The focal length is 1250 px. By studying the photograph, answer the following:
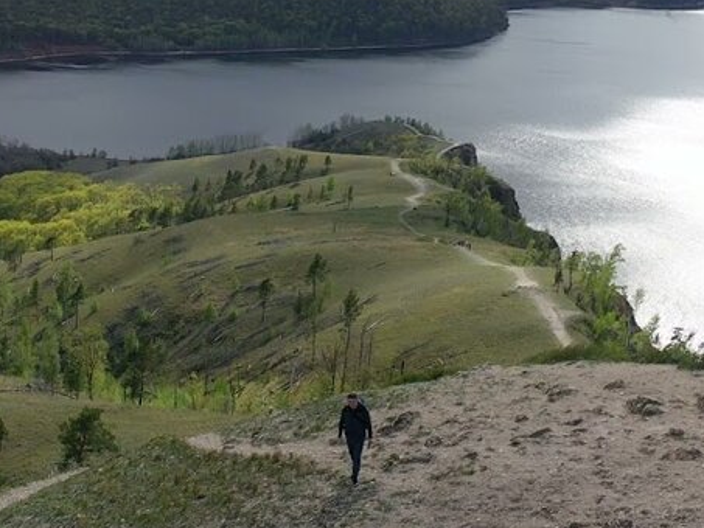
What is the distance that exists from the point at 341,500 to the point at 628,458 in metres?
6.26

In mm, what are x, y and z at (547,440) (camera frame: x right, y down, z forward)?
(4463, 4023, 28301)

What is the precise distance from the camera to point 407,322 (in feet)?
197

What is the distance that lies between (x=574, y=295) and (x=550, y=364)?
26.7 m

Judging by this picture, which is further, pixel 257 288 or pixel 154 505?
pixel 257 288

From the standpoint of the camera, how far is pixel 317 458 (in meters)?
30.0

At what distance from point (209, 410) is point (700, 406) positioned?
2831 cm

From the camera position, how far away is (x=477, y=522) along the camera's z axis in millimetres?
24569

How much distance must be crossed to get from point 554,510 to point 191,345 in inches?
1973

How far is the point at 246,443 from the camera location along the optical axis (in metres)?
33.5

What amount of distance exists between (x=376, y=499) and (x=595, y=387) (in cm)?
746

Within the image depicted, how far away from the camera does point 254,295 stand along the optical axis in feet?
250

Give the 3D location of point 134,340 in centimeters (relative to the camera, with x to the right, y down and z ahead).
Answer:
(-1136, 406, 6603)

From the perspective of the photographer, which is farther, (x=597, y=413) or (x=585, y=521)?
(x=597, y=413)

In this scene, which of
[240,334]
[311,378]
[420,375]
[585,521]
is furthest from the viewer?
[240,334]

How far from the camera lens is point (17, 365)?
7153cm

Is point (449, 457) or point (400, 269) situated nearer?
point (449, 457)

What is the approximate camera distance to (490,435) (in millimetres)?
29392

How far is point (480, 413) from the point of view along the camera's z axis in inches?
1226

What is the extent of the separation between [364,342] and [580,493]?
3368 cm

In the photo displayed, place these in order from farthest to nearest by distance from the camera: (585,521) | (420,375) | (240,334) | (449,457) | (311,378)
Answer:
(240,334) > (311,378) > (420,375) > (449,457) > (585,521)

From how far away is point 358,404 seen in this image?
27.0 meters

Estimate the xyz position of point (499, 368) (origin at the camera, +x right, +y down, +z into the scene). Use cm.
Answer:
(420, 299, 3538)
